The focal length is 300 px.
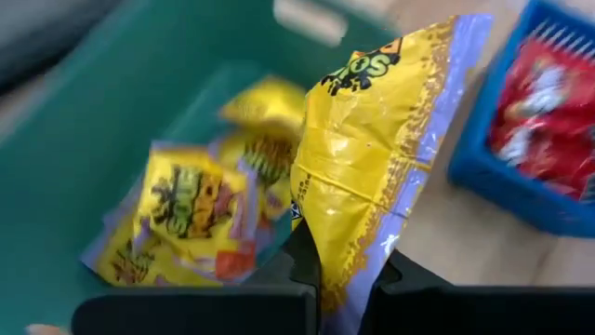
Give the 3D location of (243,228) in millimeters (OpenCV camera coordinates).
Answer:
(-30, 30, 158)

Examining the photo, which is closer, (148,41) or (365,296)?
(365,296)

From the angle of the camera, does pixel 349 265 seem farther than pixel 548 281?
No

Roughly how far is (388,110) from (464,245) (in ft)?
0.59

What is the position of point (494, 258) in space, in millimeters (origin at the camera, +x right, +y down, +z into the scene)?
(134, 61, 207)

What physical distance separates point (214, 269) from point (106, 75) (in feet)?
0.37

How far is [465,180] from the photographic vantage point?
0.683 feet

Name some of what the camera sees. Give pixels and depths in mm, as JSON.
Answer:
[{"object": "yellow candy", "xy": [373, 159], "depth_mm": 69}]

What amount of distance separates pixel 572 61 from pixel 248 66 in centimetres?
23.2

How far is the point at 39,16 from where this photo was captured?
0.23 metres

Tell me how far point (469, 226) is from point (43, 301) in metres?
0.25

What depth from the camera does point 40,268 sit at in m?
0.14

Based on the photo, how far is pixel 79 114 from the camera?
148mm

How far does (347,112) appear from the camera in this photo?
0.243 ft

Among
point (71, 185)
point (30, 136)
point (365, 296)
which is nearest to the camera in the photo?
point (365, 296)

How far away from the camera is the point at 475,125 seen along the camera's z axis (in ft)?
0.61

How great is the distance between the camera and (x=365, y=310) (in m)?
0.06

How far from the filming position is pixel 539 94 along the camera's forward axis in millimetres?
191
